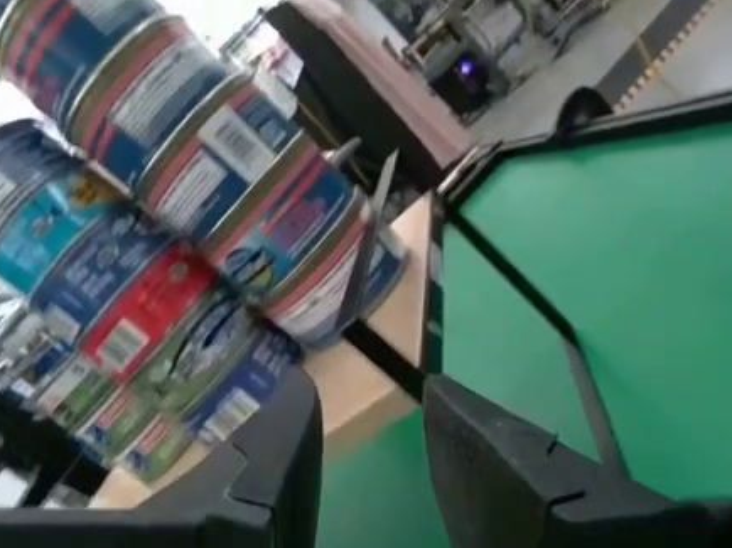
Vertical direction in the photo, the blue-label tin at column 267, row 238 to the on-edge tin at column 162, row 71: up.
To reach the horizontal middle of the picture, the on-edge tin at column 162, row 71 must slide right.
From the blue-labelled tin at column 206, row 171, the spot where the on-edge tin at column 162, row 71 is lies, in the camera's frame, 1.9 centimetres to the left, 4.3 centimetres up and 0.6 centimetres back.
